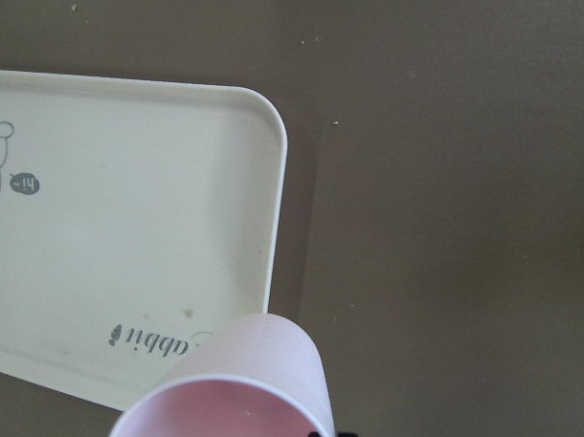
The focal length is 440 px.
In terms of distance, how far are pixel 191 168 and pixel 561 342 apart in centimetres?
23.8

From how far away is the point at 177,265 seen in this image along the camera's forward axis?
297 mm

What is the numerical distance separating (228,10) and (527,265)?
0.232 m

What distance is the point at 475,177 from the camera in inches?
9.55

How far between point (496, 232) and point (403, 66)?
0.106 metres

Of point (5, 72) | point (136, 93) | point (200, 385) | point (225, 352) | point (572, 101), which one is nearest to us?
point (225, 352)

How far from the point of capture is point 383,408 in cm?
26.3

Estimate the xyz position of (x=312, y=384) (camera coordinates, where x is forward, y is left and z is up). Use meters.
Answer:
(0.159, -0.007, -0.060)

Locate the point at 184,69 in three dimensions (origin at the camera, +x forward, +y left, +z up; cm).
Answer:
(28.9, 7.0, 9.8)

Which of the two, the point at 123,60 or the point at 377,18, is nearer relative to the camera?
the point at 377,18

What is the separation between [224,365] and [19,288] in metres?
0.264

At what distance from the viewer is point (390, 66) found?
0.828 ft

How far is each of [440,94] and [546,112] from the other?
0.054 metres

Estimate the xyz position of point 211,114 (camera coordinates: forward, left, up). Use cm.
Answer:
(28.4, 5.2, 6.7)

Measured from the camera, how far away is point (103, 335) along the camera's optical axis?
1.038ft

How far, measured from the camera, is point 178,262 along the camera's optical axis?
29.6 cm

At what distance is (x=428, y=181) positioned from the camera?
0.819 feet

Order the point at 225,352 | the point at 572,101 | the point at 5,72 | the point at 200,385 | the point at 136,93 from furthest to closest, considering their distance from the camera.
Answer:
the point at 5,72, the point at 136,93, the point at 572,101, the point at 200,385, the point at 225,352

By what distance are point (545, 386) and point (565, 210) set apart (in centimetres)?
9.6

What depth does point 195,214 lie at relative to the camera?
29.1 centimetres

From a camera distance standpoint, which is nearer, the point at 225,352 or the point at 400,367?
the point at 225,352

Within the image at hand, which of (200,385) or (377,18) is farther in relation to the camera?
(377,18)

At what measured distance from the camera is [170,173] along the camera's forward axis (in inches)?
11.59
